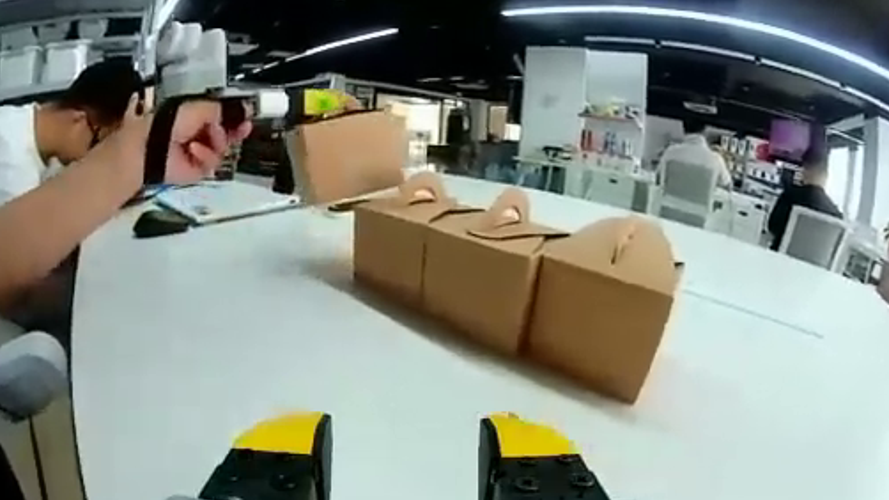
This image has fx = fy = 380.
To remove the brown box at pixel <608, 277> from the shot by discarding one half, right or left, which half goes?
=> Right.
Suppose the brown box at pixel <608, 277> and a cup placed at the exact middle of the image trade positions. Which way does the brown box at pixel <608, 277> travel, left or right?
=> Left.
